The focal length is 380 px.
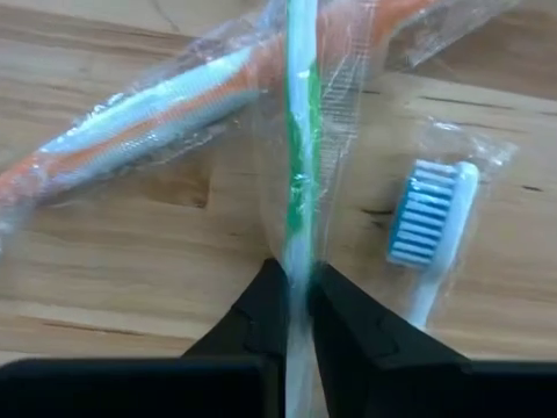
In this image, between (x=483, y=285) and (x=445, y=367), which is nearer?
(x=445, y=367)

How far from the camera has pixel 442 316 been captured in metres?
0.123

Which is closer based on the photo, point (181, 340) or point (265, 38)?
point (265, 38)

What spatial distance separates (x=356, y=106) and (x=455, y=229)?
43 millimetres

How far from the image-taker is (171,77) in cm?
9.3

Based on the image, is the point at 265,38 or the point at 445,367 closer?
the point at 445,367

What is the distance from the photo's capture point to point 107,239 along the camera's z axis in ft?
0.348

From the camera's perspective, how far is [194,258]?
0.361ft

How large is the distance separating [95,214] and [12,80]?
3.9 cm

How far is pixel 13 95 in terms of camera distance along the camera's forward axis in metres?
0.092

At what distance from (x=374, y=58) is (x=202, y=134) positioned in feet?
0.156

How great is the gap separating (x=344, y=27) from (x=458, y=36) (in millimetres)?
29

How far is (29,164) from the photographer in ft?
0.320

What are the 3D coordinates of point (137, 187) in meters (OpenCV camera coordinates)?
(-0.039, -0.006, 0.102)

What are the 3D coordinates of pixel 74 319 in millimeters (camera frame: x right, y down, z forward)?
(-64, 35, 114)

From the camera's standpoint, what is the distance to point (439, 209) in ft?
0.335

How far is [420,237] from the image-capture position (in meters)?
0.104

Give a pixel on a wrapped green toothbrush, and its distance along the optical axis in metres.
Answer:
[298,151], 0.097 metres
